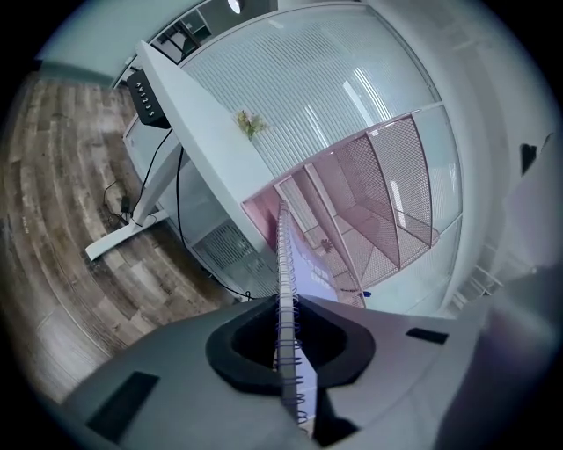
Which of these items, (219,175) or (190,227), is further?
(190,227)

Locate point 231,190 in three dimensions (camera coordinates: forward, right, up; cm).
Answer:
(14.3, -5.9, 4.3)

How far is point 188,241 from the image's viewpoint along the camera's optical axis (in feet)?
2.68

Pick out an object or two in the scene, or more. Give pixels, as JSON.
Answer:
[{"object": "lilac spiral-bound notebook", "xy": [299, 268]}]

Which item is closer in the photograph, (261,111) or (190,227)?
(261,111)

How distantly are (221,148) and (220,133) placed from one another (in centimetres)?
7.4

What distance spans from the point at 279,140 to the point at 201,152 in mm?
630

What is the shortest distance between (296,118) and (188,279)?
1138mm

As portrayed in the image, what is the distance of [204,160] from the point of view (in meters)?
0.12

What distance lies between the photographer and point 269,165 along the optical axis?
0.67 m

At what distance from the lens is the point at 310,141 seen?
618 millimetres

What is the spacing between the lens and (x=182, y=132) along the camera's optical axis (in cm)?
10.6

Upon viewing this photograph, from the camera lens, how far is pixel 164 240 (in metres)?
0.69

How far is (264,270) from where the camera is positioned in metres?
0.90

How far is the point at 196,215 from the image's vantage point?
74.8 centimetres

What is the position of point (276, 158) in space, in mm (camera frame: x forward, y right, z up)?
(652, -36, 368)

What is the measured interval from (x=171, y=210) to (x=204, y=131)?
86.4cm

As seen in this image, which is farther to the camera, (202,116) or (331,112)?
(331,112)
